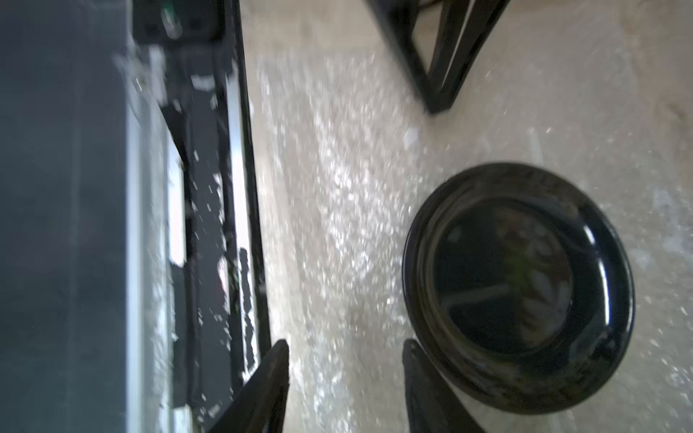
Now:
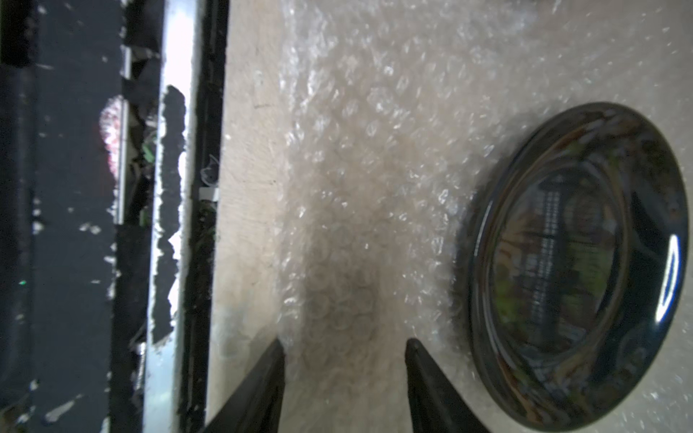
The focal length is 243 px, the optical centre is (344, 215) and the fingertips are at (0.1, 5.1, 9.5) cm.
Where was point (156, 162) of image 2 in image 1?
[239, 282]
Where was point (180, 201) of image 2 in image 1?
[250, 296]
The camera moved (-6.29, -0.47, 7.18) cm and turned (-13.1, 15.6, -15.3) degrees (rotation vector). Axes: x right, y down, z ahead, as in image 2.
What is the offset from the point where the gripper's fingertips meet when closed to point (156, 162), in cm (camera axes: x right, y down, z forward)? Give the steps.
Same point in image 1: (239, 282)
Lens distortion: small, but non-square pixels can throw off triangulation
Depth ≈ 7.9 cm
Right of the camera = (x - centre x) * depth / focal length = (156 - 344) * 7.9 / 243 = -6.1 cm
Down from the camera = (y - centre y) * depth / focal length = (162 - 215) * 7.9 / 243 = -1.7 cm
Offset = (right, down, depth) - fingertips = (-6.1, -1.7, 7.9) - (0.1, 5.1, 9.5) = (-6.2, -6.8, -1.6) cm
Between the fingers? no
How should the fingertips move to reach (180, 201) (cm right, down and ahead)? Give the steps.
Same point in image 1: (250, 296)
Lens distortion: small, but non-square pixels can throw off triangulation
Depth ≈ 8.2 cm
Right of the camera = (x - centre x) * depth / focal length = (180 - 344) * 8.2 / 243 = -5.5 cm
Down from the camera = (y - centre y) * depth / focal length = (201 - 215) * 8.2 / 243 = -0.5 cm
Offset = (right, down, depth) - fingertips = (-5.5, -0.5, 8.2) - (0.1, 5.1, 9.5) = (-5.6, -5.6, -1.3) cm
Between the fingers? no
